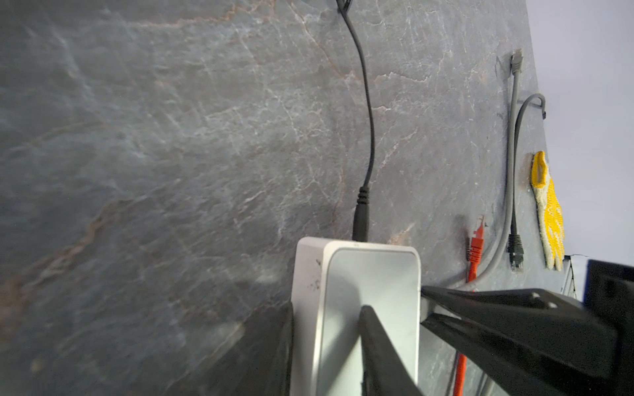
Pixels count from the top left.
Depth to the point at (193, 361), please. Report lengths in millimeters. 80
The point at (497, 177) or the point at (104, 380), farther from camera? point at (497, 177)
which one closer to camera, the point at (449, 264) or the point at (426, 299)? point at (426, 299)
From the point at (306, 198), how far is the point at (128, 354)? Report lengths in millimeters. 81
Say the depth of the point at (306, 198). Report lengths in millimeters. 111
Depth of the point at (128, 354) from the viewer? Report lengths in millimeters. 70
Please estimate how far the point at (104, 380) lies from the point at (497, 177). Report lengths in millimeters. 354
